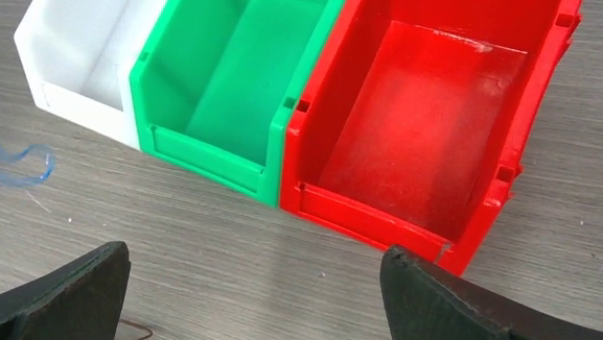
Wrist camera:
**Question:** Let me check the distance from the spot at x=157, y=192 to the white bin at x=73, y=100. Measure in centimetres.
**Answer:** 9.9

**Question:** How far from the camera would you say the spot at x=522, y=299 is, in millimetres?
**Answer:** 286

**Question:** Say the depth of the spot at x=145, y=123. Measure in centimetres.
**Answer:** 32.0

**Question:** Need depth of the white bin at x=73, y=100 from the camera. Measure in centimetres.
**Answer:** 35.2

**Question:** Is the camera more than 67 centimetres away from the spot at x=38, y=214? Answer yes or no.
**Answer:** no

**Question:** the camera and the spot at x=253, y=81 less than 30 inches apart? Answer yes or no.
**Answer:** yes

